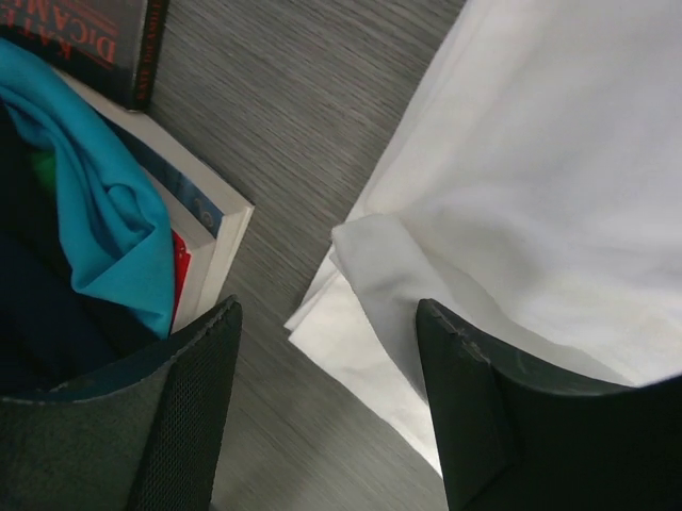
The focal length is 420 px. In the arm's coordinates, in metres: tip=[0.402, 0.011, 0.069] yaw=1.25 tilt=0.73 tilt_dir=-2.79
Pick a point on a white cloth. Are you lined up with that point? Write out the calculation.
White cloth: pixel (519, 202)
Going straight down, the gripper lands at: (349, 296)
Error right in the picture: about 0.052 m
Error up in the picture: about 0.034 m
Picture right, in the arm's axes = (cos(yaw), sin(yaw)) = (cos(1.25), sin(1.25)) = (0.315, 0.949)
Picture up, in the arm's axes = (-sin(yaw), cos(yaw)) = (-0.949, 0.315)
Move = error right * picture right + error up * picture up = 0.052 * (0.315, 0.949) + 0.034 * (-0.949, 0.315) = (-0.016, 0.060) m
New position = tip + move = (0.402, 0.011) + (-0.016, 0.060) = (0.386, 0.071) m
Distance to move = sqrt((-0.016)^2 + 0.060^2) = 0.062 m
Lined up (within 0.02 m)? 0.062 >= 0.02, so no
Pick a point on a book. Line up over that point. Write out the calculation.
Book: pixel (104, 42)
Going straight down, the gripper lands at: (349, 296)
Error right in the picture: about -0.164 m
Error up in the picture: about 0.104 m
Picture right, in the arm's axes = (cos(yaw), sin(yaw)) = (cos(1.25), sin(1.25)) = (0.315, 0.949)
Picture up, in the arm's axes = (-sin(yaw), cos(yaw)) = (-0.949, 0.315)
Move = error right * picture right + error up * picture up = -0.164 * (0.315, 0.949) + 0.104 * (-0.949, 0.315) = (-0.150, -0.123) m
New position = tip + move = (0.402, 0.011) + (-0.150, -0.123) = (0.252, -0.112) m
Distance to move = sqrt((-0.150)^2 + (-0.123)^2) = 0.194 m
Lined up before moving (within 0.02 m)? 0.194 >= 0.02, so no
